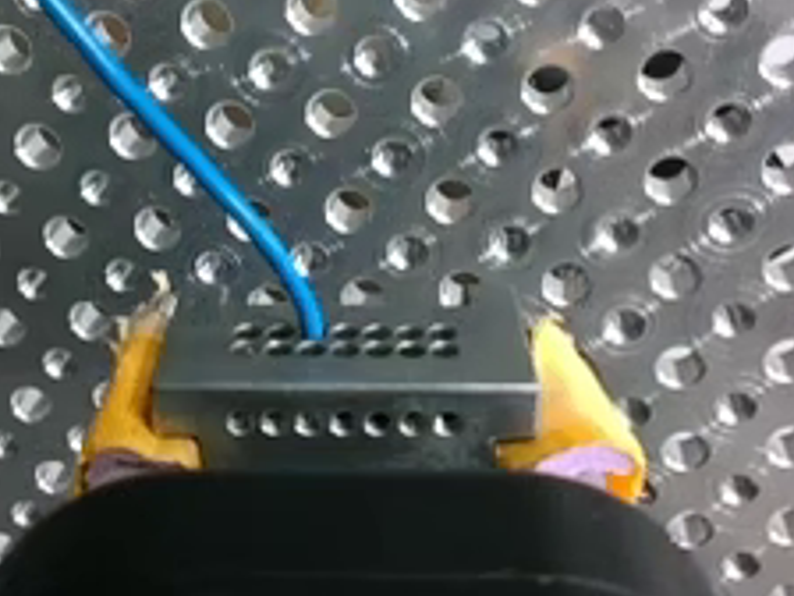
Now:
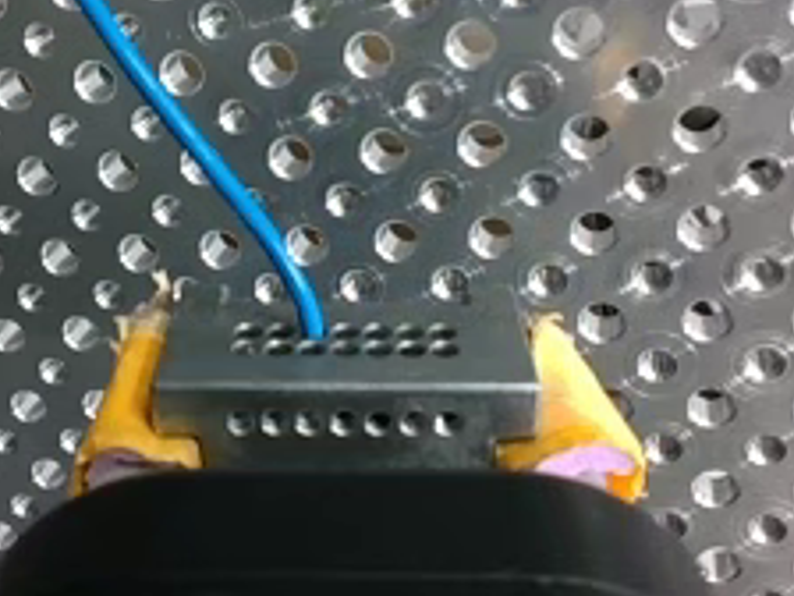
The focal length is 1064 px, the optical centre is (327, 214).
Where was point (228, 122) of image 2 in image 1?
[162, 89]
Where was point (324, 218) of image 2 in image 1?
[267, 187]
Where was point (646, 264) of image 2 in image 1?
[611, 220]
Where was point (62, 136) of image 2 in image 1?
out of view
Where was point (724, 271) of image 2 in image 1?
[692, 224]
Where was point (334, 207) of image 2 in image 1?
[279, 175]
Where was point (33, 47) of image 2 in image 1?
out of view
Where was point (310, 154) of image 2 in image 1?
[250, 119]
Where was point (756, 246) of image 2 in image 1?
[724, 196]
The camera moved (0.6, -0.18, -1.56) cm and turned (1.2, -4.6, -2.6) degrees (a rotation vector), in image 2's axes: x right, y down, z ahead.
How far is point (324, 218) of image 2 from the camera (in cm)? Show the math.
In image 1: (267, 187)
Lens distortion: small
With the camera's turn undone = (267, 187) rotated by (-1.2, 4.6, 2.6) degrees = (353, 209)
Shift in x = 353 - 324 = 29 px
Pixels from centre = 353 - 327 = 26 px
Depth = (focal length * move right - pixels from centre * move ahead) / shift = (1064 * 0.6 - 26 * (-1.56)) / 29 = (638.4 - (-40.56)) / 29 = 678.96 / 29 = 23.4 cm
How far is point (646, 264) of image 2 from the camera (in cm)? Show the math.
In image 1: (611, 220)
Lens distortion: small
With the camera's turn undone = (611, 220) rotated by (-1.2, 4.6, 2.6) degrees = (704, 258)
Shift in x = 704 - 646 = 58 px
Pixels from centre = 704 - 327 = 377 px
Depth = (focal length * move right - pixels from centre * move ahead) / shift = (1064 * 0.6 - 377 * (-1.56)) / 58 = (638.4 - (-588.12)) / 58 = 1226.52 / 58 = 21.1 cm
